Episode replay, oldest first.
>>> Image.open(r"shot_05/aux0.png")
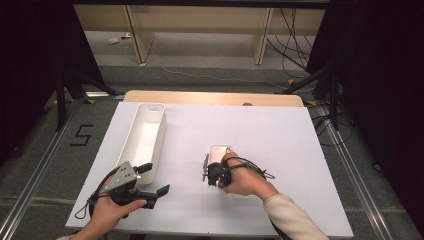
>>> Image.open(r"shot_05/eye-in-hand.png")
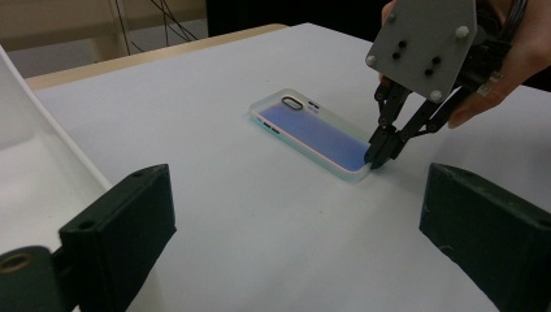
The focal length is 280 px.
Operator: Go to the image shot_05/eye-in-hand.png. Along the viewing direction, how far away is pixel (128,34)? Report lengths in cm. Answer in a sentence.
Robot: The depth at pixel (128,34) is 154.9 centimeters.
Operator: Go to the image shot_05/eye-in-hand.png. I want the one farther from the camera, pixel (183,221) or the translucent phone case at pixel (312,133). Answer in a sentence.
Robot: Between pixel (183,221) and the translucent phone case at pixel (312,133), the more distant from the lens is the translucent phone case at pixel (312,133).
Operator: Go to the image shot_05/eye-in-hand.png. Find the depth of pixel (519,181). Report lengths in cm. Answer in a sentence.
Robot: The camera is separated from pixel (519,181) by 28.5 centimeters.
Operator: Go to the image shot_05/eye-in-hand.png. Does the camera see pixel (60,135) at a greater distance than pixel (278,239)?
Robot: no
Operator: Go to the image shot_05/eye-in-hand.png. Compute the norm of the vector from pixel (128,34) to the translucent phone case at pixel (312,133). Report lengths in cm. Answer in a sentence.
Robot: The vector from pixel (128,34) to the translucent phone case at pixel (312,133) has a length of 163.5 centimeters.
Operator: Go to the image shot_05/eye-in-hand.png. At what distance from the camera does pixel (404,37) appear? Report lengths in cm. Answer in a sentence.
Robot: The distance between the camera and pixel (404,37) comes out to 16.6 centimeters.
